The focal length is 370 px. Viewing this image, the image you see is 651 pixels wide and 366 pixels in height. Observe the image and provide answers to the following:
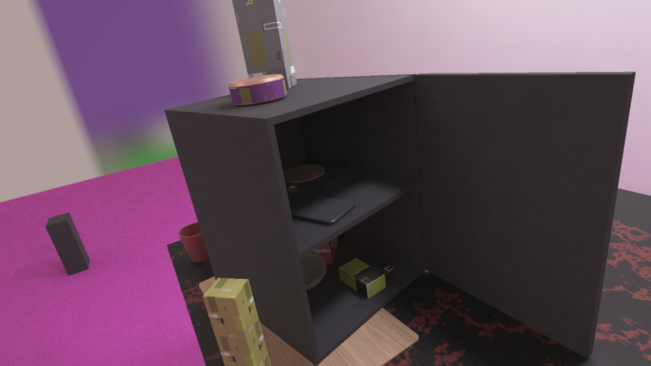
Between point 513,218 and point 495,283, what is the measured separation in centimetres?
13.2

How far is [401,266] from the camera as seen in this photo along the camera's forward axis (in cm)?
76.5

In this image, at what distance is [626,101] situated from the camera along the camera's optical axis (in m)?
0.388

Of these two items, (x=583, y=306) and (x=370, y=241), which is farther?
(x=370, y=241)

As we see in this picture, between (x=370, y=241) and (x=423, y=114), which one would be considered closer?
(x=423, y=114)

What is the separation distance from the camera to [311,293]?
0.724 m

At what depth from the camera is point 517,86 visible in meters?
0.476

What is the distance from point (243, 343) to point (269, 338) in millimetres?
181

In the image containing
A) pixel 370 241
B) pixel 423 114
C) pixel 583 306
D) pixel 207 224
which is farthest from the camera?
pixel 370 241

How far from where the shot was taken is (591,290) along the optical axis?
0.480 metres

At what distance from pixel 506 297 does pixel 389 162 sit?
0.303 metres

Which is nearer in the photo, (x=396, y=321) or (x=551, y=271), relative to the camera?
(x=551, y=271)

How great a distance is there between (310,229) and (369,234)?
296 millimetres

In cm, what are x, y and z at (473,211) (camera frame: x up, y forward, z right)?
(-4.6, 60.2, 23.9)

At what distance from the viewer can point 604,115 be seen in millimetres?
406

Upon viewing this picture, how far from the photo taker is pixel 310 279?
0.761 meters

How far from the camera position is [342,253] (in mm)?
839

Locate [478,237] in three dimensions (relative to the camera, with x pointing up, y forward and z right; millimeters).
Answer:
(-90, 610, 251)

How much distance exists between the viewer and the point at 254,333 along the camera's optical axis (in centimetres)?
49.0

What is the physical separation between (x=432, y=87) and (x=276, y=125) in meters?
0.364

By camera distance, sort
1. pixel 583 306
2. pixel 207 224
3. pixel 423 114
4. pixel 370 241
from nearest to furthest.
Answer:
pixel 583 306 < pixel 423 114 < pixel 207 224 < pixel 370 241

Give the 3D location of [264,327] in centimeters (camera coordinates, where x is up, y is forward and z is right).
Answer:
(-25.9, 66.9, -11.0)

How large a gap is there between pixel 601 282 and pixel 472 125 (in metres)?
0.263
